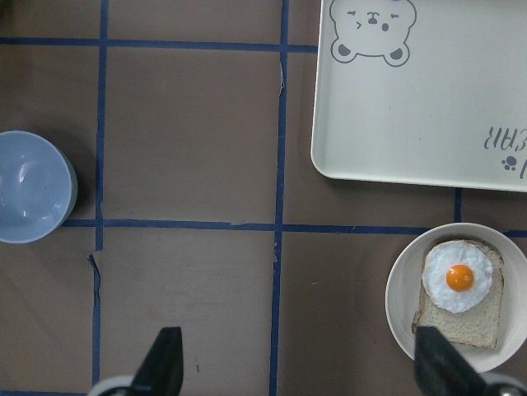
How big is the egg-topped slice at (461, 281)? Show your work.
Real size ≈ 9.1 cm
Opposite edges: (430, 250), (480, 300)
Apparent size = sqrt((480 - 430)^2 + (300 - 250)^2) = 71 px
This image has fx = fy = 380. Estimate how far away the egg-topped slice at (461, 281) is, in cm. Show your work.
Distance = focal length * real size / apparent size = 380 * 9.1 / 71 = 48.7 cm
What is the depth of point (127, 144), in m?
0.509
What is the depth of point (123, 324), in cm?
51.4
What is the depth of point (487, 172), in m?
0.510
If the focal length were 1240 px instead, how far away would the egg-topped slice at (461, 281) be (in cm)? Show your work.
Distance = focal length * real size / apparent size = 1240 * 9.1 / 71 = 158.9 cm
